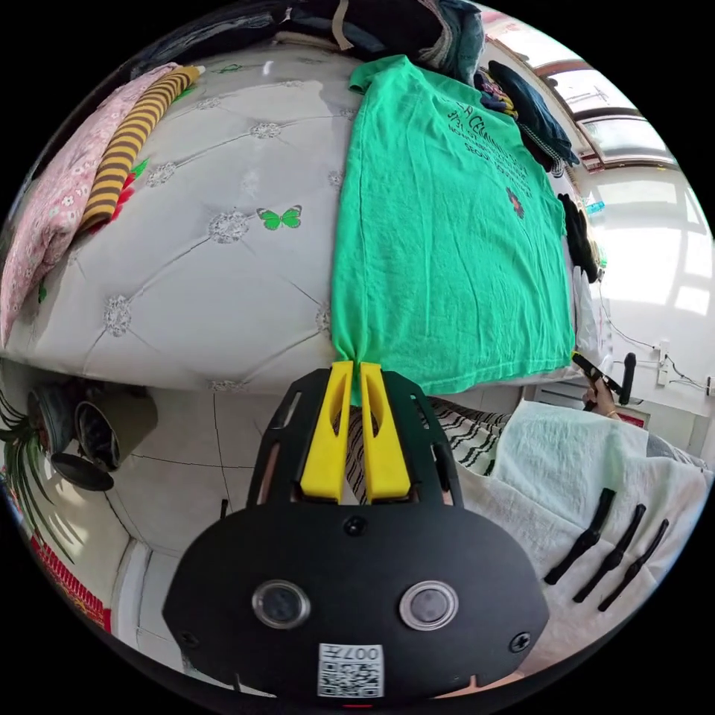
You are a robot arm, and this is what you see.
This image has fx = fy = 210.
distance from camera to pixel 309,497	60 millimetres.
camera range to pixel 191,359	140 millimetres.
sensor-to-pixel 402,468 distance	67 millimetres.
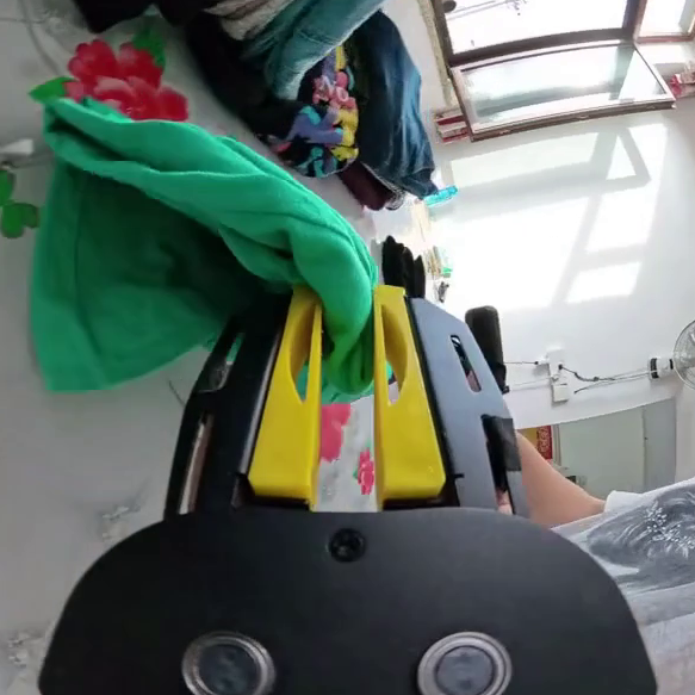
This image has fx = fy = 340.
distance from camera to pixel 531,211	1943 millimetres.
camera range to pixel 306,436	75 millimetres.
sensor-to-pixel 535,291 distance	1968 millimetres.
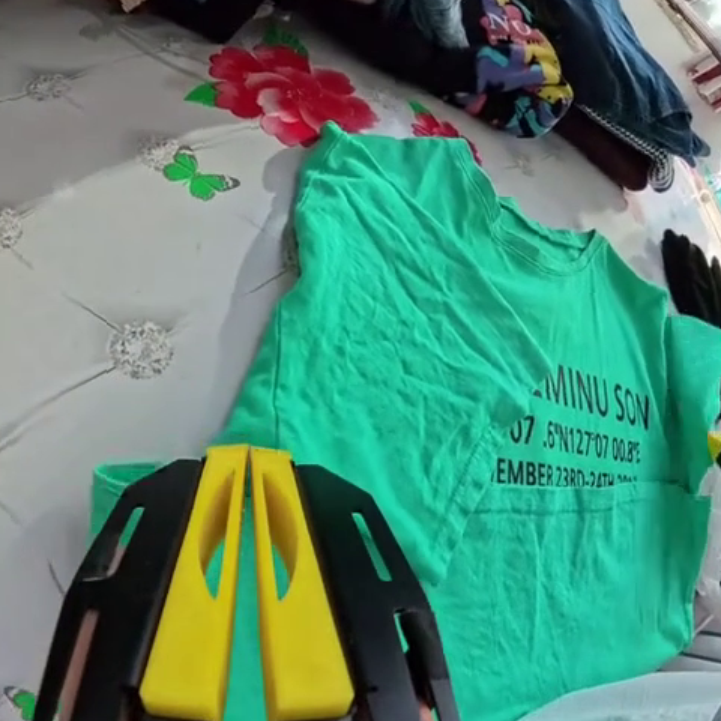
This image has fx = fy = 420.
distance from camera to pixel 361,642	63 millimetres.
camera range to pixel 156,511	83 millimetres.
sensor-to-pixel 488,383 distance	320 millimetres.
